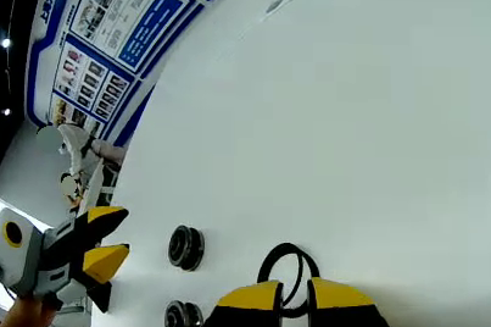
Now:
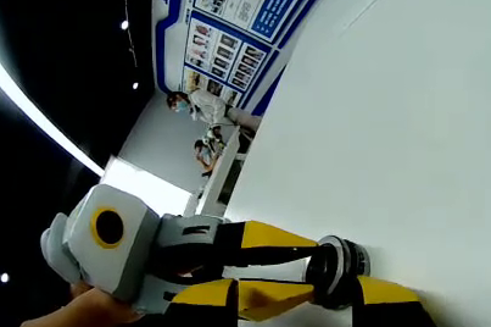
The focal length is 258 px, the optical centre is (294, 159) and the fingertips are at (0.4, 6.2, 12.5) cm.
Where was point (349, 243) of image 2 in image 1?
[192, 230]
